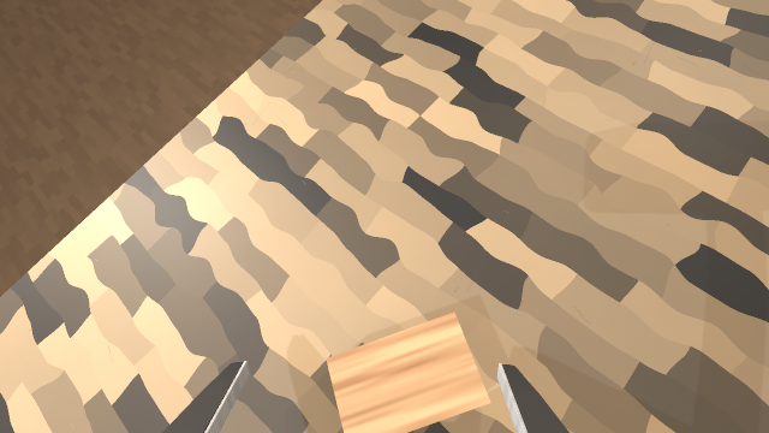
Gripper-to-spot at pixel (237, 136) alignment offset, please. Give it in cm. left: 8.6, then up: 7.2
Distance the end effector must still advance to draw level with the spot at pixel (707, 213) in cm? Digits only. 4.5
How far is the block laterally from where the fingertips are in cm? right: 1.4
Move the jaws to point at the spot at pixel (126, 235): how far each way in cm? left: 14.0, then up: 2.3
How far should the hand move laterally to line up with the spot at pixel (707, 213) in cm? right: 14.5
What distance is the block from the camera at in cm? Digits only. 12.3
